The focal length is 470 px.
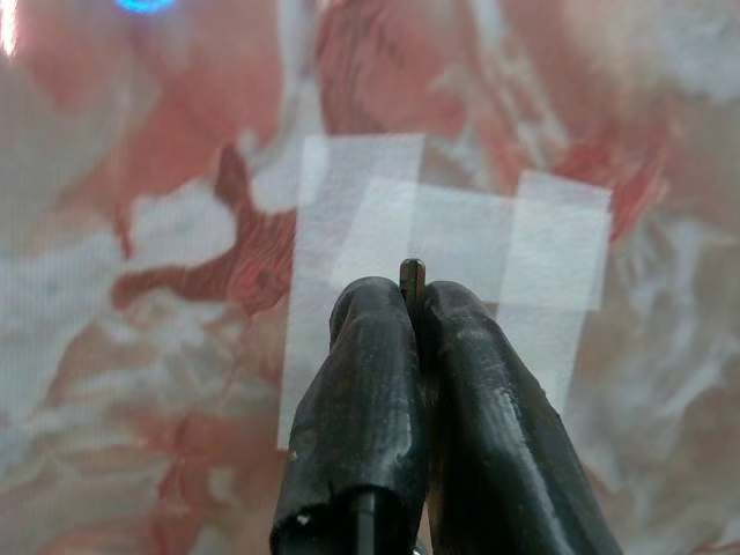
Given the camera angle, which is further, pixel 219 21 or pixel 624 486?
pixel 624 486

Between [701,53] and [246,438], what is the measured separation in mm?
191

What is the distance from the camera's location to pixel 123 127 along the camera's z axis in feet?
0.388

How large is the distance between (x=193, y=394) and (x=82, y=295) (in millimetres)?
42

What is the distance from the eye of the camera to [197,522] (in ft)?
0.497

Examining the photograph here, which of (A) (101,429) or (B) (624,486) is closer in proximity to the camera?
(A) (101,429)

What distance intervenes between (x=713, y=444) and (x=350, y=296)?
0.190 metres

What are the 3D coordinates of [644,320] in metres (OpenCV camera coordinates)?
(0.103, 0.018, 0.168)

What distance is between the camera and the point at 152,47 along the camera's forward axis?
0.378ft

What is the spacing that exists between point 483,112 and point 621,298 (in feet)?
0.276

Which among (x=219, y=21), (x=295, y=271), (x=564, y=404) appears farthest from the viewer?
(x=564, y=404)

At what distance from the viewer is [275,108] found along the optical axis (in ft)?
0.411

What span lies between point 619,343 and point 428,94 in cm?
11.4

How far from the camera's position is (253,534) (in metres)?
0.157

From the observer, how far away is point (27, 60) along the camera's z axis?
0.110m

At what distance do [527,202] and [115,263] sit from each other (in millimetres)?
124

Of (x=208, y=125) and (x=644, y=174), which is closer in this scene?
(x=208, y=125)

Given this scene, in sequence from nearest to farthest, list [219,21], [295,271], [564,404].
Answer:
[219,21]
[295,271]
[564,404]

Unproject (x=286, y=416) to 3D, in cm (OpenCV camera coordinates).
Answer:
(-2.5, 4.7, 14.9)

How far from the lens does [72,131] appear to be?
116 millimetres

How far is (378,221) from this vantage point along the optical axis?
0.455 ft

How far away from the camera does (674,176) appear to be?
0.156 metres

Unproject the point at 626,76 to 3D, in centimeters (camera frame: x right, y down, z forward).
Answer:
(8.2, -6.1, 14.4)
